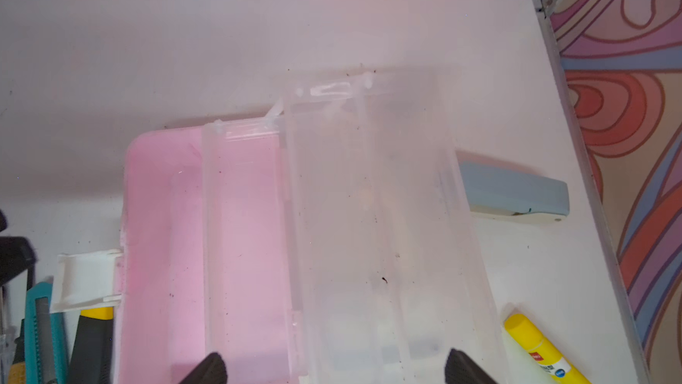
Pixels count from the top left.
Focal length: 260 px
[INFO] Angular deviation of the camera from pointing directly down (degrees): 20
